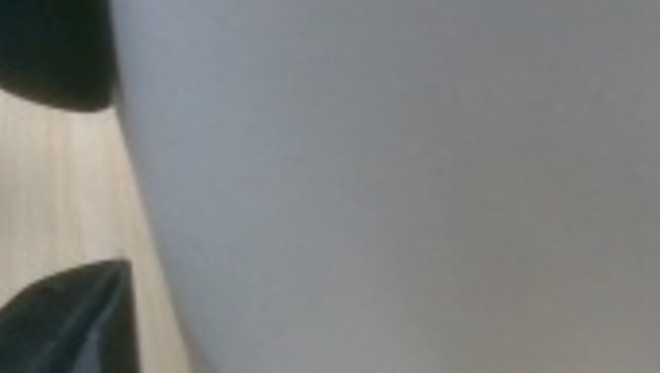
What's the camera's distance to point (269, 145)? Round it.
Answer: approx. 7 cm
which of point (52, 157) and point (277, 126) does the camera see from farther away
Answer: point (52, 157)
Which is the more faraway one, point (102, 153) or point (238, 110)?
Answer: point (102, 153)
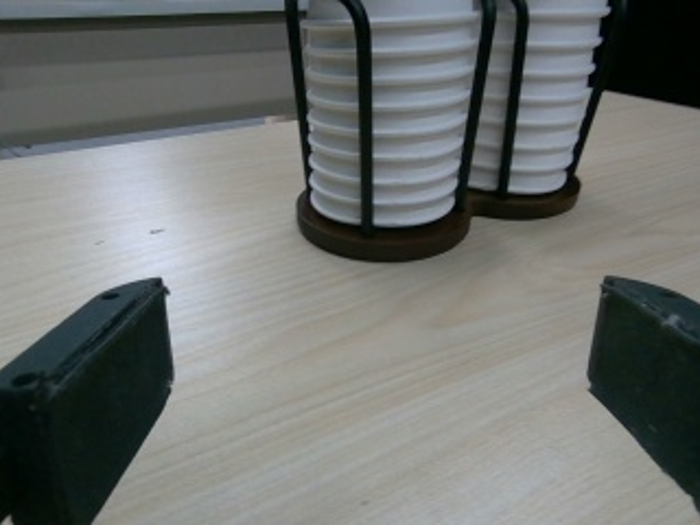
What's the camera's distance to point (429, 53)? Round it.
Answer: approx. 21 cm
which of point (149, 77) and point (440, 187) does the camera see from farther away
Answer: point (149, 77)
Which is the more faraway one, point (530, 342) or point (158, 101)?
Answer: point (158, 101)
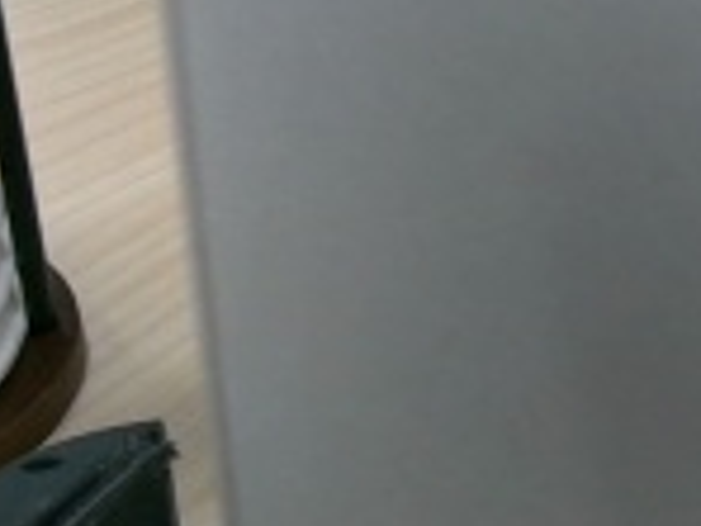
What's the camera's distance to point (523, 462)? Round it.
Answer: approx. 5 cm
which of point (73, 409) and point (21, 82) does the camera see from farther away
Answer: point (21, 82)
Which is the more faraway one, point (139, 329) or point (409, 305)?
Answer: point (139, 329)
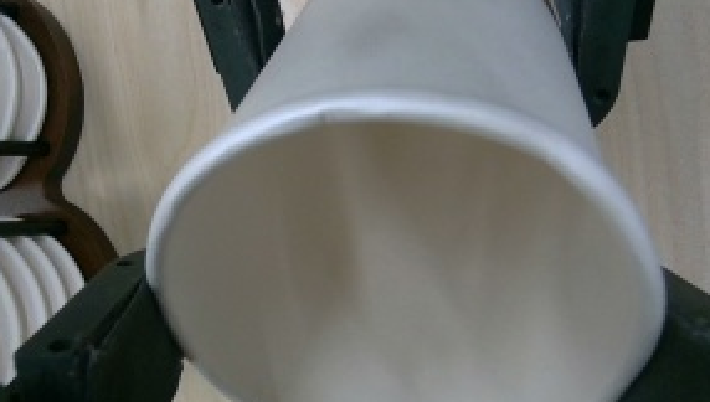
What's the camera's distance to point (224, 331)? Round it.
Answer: approx. 8 cm
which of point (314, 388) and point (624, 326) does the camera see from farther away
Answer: point (314, 388)
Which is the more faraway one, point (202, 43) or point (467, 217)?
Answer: point (202, 43)
